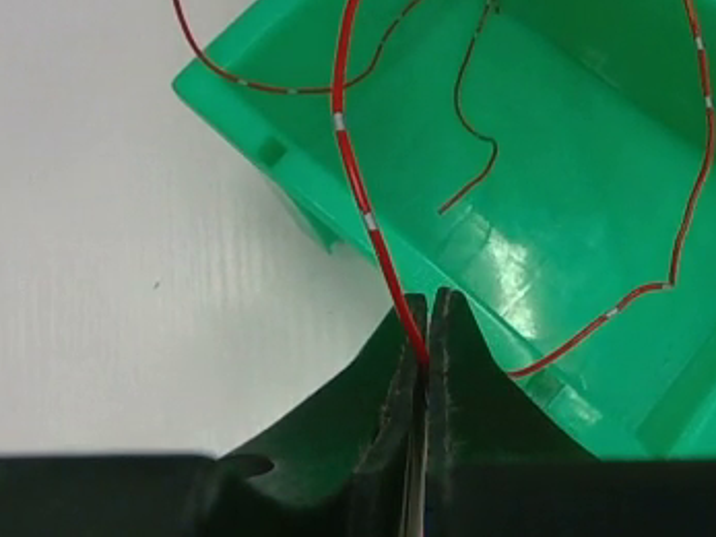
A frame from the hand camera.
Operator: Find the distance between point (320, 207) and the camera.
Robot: about 20.7 cm
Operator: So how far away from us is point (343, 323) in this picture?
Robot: about 27.9 cm
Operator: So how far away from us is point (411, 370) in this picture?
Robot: about 10.5 cm
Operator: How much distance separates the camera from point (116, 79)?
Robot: about 31.8 cm
